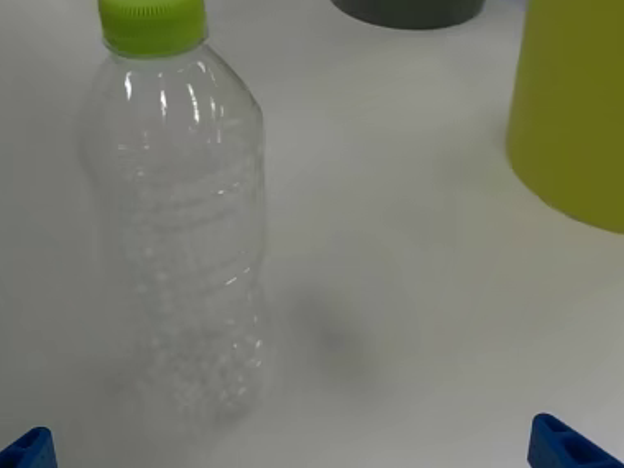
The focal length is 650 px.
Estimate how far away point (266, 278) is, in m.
0.387
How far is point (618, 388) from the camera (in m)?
0.332
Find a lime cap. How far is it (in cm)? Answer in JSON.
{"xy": [133, 12], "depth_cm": 18.3}
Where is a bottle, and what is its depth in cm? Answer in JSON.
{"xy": [174, 158], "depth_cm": 20.4}
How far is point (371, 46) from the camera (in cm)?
57.1
